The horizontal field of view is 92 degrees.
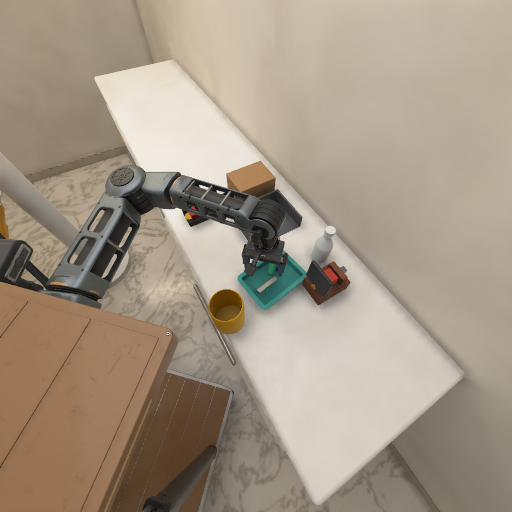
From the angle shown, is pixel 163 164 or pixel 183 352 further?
pixel 183 352

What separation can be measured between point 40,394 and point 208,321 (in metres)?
1.483

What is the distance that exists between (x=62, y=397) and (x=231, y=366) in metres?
1.415

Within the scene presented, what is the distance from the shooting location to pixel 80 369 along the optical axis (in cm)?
27.6

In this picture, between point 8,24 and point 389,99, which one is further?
point 8,24

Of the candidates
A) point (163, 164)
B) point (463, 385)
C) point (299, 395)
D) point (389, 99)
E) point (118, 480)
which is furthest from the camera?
point (163, 164)

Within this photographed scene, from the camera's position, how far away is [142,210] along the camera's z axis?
2.069ft

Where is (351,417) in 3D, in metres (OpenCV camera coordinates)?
(0.246, 0.417, 0.633)

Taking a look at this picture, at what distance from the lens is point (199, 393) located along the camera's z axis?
136.2 centimetres

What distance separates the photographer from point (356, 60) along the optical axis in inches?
22.50

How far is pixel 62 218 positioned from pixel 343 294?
160.0cm

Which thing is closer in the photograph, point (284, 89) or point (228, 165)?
point (284, 89)

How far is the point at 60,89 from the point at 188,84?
51.71 inches

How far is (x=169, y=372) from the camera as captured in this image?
1416 mm

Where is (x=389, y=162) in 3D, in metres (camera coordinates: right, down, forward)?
(0.332, -0.233, 0.611)

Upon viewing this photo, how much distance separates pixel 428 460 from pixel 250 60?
5.922 ft

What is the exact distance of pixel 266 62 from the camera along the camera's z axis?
0.853 m

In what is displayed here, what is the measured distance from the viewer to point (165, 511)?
511mm

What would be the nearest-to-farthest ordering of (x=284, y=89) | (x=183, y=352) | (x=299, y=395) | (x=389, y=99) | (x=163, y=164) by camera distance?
(x=389, y=99), (x=299, y=395), (x=284, y=89), (x=163, y=164), (x=183, y=352)

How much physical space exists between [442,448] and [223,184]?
1357mm

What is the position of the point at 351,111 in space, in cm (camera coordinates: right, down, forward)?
(25.0, -37.8, 64.2)

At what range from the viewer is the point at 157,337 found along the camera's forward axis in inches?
11.66

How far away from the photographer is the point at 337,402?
65.0 cm
